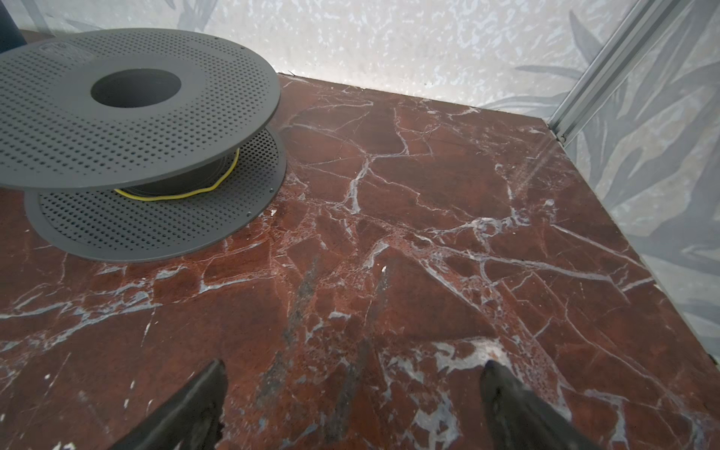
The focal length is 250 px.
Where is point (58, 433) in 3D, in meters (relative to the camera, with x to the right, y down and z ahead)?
(-0.140, 0.093, 0.121)

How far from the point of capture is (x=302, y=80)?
35.8 centimetres

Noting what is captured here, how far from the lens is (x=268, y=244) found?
0.20 m

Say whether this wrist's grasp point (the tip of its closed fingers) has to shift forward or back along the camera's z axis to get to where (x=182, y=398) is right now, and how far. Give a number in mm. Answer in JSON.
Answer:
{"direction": "back", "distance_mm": 20}

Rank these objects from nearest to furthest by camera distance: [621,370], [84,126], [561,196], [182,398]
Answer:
[182,398]
[84,126]
[621,370]
[561,196]

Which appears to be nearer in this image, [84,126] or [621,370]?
[84,126]

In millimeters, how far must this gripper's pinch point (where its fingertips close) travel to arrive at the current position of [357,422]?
67

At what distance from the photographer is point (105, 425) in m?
0.12

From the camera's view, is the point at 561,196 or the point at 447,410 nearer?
the point at 447,410

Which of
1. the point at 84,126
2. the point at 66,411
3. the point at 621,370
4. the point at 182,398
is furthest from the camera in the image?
the point at 621,370

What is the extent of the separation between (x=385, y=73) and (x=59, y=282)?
1.377 feet

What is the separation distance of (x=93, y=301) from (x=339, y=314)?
0.505ft

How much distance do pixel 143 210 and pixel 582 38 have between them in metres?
0.55

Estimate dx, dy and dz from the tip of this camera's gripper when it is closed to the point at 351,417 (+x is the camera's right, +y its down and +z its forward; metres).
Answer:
(0.001, 0.048, 0.045)

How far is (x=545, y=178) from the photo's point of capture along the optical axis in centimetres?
29.4

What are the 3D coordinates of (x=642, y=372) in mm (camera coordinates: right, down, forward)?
(202, 94, 175)

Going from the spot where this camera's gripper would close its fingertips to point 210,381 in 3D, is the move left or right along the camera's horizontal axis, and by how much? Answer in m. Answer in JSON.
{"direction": "left", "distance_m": 0.045}

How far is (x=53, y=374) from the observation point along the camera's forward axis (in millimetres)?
134

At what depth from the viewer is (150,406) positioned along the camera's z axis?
0.431ft

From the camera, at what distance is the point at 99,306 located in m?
0.16

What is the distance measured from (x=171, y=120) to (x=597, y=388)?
0.32 m

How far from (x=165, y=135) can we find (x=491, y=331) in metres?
0.25

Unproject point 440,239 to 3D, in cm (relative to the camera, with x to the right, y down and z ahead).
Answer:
(7.8, 1.0, 22.2)

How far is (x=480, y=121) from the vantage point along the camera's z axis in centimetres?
35.3

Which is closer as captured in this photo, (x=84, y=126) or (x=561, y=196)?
(x=84, y=126)

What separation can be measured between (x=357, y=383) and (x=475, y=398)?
0.236 ft

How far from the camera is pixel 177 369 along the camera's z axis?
14.2cm
